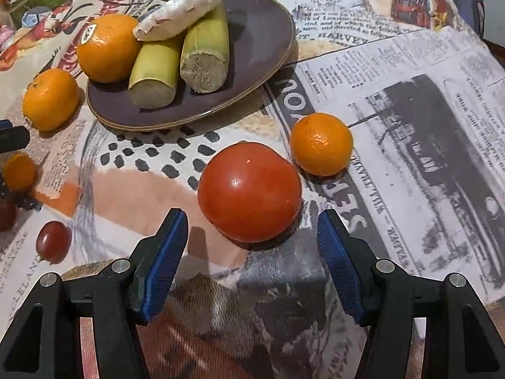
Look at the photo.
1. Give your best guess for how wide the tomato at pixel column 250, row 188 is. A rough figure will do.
5 centimeters
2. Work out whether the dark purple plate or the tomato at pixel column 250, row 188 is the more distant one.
the dark purple plate
